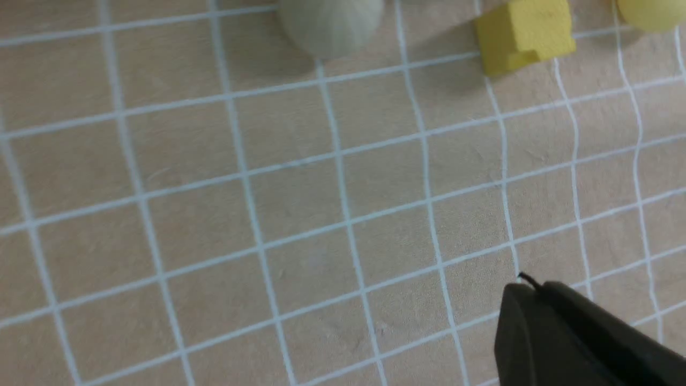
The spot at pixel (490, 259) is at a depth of 27.8 centimetres.
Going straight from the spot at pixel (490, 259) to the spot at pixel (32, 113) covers 24.1 centimetres.
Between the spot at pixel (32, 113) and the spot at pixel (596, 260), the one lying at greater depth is the spot at pixel (596, 260).
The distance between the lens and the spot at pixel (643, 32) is 29.7 centimetres.
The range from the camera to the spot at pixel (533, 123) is 27.9 centimetres.
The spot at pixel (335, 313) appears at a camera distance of 25.7 centimetres.
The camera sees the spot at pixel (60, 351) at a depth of 22.5 centimetres.
